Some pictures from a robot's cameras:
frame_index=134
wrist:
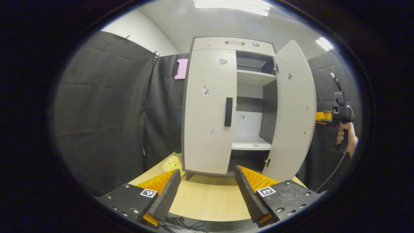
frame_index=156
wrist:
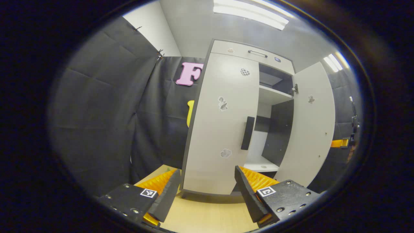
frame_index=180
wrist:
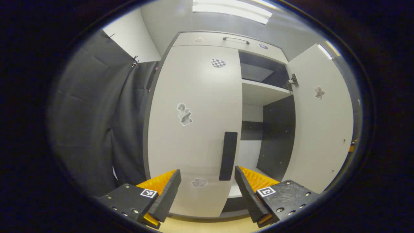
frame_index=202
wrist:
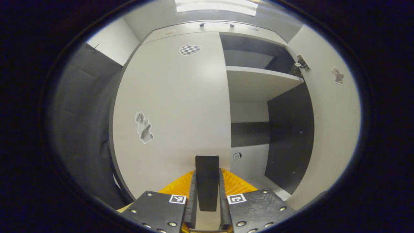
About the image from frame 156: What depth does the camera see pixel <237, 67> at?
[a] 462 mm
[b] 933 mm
[a]
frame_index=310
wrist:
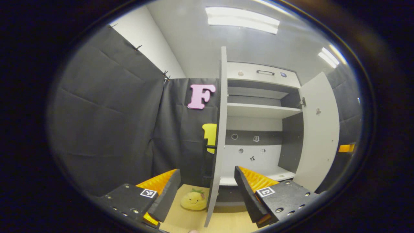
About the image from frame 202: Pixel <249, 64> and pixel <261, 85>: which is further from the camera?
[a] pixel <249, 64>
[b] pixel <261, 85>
[a]
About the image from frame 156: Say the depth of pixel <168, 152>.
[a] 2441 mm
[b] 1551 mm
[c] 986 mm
[c]
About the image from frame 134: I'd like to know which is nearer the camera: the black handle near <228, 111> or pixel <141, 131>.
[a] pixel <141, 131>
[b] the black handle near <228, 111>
[b]
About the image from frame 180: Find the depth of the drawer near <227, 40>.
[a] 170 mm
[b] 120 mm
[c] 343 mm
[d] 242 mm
[c]
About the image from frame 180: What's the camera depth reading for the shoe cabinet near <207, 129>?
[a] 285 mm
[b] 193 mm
[a]
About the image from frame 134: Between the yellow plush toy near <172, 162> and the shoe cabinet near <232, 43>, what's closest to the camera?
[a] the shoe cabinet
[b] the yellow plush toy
[a]
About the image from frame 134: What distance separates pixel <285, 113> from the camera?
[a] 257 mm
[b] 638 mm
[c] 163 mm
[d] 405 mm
[d]
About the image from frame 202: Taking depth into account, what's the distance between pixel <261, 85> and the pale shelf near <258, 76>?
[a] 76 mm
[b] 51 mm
[a]
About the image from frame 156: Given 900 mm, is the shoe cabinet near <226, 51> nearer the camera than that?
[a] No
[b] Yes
[b]
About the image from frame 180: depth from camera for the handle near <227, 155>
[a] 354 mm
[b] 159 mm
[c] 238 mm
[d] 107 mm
[c]
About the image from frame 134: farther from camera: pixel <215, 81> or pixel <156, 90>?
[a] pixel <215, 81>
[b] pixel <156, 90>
[b]
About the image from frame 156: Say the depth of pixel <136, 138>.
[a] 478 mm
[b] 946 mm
[b]
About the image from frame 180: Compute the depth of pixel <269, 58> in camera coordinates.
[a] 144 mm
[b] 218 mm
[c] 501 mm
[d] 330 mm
[d]
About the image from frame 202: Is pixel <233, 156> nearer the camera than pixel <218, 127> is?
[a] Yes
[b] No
[b]
